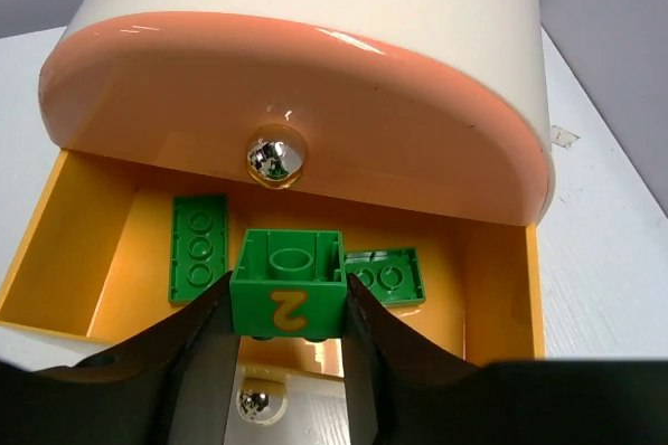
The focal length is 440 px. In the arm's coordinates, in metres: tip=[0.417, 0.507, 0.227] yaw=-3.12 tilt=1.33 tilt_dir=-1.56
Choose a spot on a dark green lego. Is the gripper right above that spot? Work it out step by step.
Dark green lego: at (199, 239)
Spot straight below the gripper: (291, 283)
Offset right in the image ≈ -0.054 m
Offset up in the image ≈ 0.055 m
Image right, in the arm's axes = (cos(yaw), sin(yaw)) = (cos(-3.12), sin(-3.12)) = (-1.000, -0.022)
Image up, in the arm's axes = (-sin(yaw), cos(yaw)) = (0.022, -1.000)
Move = offset right · image right + offset up · image up = -0.054 · (-1.000, -0.022) + 0.055 · (0.022, -1.000) = (0.055, -0.054) m
Target = tip + move = (0.417, 0.507) + (0.055, -0.054) = (0.472, 0.453) m
Distance to move = √(0.055² + (-0.054)²) = 0.077 m
Lined up (within 0.02 m)? 0.077 ≥ 0.02, so no
